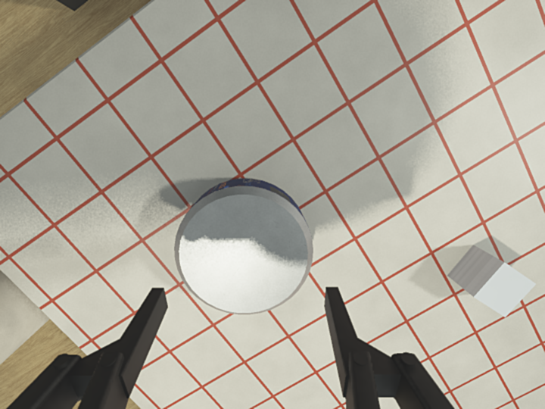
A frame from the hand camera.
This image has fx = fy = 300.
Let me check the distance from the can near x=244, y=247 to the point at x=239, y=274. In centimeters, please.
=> 1.8 cm
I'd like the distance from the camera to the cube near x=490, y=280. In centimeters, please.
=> 19.8 cm
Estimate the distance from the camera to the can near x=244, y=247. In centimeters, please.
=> 17.9 cm
